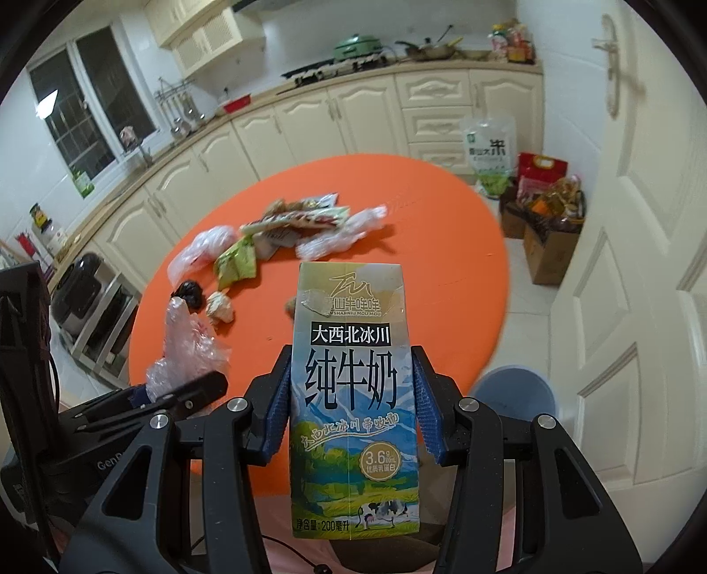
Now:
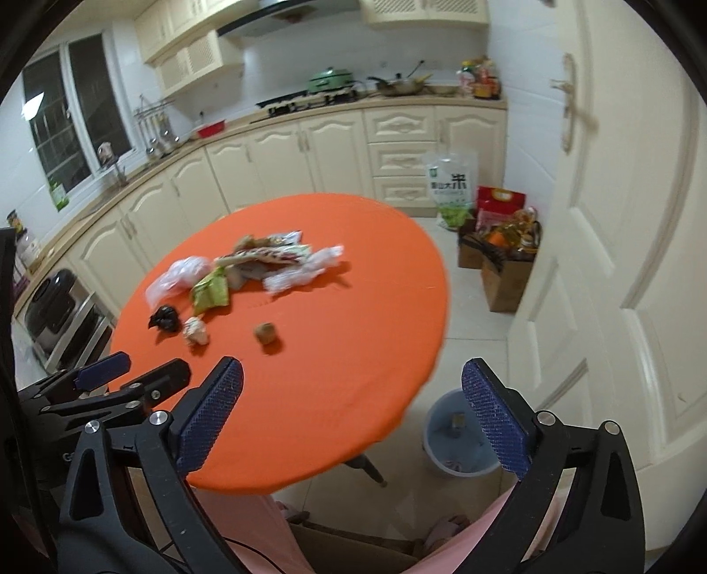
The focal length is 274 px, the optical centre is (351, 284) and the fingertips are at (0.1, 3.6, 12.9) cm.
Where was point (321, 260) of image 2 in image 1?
[362, 223]
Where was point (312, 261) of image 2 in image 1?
[351, 224]
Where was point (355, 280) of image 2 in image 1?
[401, 245]
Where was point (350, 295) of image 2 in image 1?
[396, 262]
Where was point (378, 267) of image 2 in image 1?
[424, 228]
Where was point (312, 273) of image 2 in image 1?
[351, 238]
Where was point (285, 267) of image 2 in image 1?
[320, 232]
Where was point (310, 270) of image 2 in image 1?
[350, 234]
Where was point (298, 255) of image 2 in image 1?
[335, 218]
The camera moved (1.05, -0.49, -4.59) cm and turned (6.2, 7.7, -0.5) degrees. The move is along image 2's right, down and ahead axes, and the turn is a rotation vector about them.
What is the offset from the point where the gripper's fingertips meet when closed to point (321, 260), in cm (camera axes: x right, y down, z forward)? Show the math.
In image 1: (362, 223)
Lens distortion: small
Corrected for the turn = (362, 223) rotated by (-6.2, -7.7, 0.5) degrees = (326, 253)
Disparity in y = 253 - 260 = -7 px, too small to triangulate
Depth by eye: about 35.8 cm
Right of the camera = (x - centre x) * depth / focal length = (321 - 351) * 35.8 / 274 = -3.9 cm
Down from the camera = (y - centre y) * depth / focal length = (260 - 284) * 35.8 / 274 = -3.1 cm
Offset = (right, down, depth) - fingertips = (-3.9, -3.1, 35.8) - (0.1, 3.6, 12.9) = (-4.0, -6.7, 22.9) cm
If I closed now, would that point be between the fingertips? no
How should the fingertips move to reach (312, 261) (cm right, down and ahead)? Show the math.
In image 1: (351, 224)
Lens distortion: small
Corrected for the turn = (351, 224) rotated by (-6.2, -7.7, 0.5) degrees = (315, 254)
Disparity in y = 254 - 261 = -7 px, too small to triangulate
Depth by eye: about 35.9 cm
Right of the camera = (x - centre x) * depth / focal length = (312 - 351) * 35.9 / 274 = -5.1 cm
Down from the camera = (y - centre y) * depth / focal length = (261 - 284) * 35.9 / 274 = -3.0 cm
Offset = (right, down, depth) - fingertips = (-5.1, -3.0, 35.9) - (0.1, 3.6, 12.9) = (-5.2, -6.6, 23.0) cm
If I closed now, would that point be between the fingertips? no
